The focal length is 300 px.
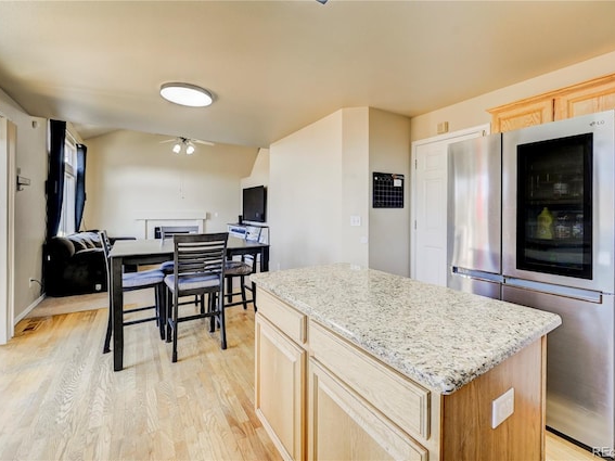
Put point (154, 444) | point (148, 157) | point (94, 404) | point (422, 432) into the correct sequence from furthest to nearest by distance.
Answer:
point (148, 157), point (94, 404), point (154, 444), point (422, 432)

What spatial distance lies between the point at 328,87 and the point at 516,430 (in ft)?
9.05

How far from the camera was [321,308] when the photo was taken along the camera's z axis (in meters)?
1.13

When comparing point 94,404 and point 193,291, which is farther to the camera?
point 193,291

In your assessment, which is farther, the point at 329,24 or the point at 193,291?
the point at 193,291

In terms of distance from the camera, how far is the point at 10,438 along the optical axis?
5.38ft

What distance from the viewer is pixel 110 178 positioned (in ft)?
23.2

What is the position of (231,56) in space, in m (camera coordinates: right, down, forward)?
(-0.56, -1.30, 2.26)

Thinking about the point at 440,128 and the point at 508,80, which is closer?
the point at 508,80

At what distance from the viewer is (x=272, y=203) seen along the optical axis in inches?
206

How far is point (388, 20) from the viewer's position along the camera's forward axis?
5.92 ft

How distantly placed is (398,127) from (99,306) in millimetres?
4334

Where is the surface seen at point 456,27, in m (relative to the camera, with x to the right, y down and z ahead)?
(0.94, -1.28, 1.87)

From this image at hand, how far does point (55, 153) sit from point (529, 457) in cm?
546

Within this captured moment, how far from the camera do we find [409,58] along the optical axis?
224 centimetres

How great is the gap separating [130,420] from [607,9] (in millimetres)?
3659

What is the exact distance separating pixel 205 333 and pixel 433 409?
2.77 m

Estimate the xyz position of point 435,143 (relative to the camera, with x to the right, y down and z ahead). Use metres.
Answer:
(1.46, -0.98, 3.36)

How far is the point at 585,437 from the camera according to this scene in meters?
1.51

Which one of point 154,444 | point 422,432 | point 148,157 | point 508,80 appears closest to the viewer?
point 422,432

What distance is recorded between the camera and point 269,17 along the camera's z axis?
1800 mm

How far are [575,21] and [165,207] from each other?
7.75m

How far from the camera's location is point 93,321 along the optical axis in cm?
336
